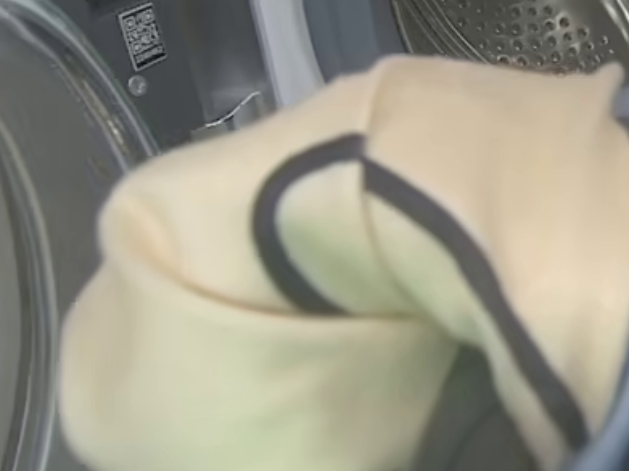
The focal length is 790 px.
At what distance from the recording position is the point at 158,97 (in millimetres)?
311

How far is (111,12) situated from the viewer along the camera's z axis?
11.25 inches

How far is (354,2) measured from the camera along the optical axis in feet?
1.08

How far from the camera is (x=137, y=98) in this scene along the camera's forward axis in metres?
0.30

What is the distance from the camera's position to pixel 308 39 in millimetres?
345

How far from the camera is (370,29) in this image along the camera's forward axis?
33.4 cm

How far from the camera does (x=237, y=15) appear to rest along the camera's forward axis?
13.27 inches

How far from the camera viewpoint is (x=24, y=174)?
241 millimetres
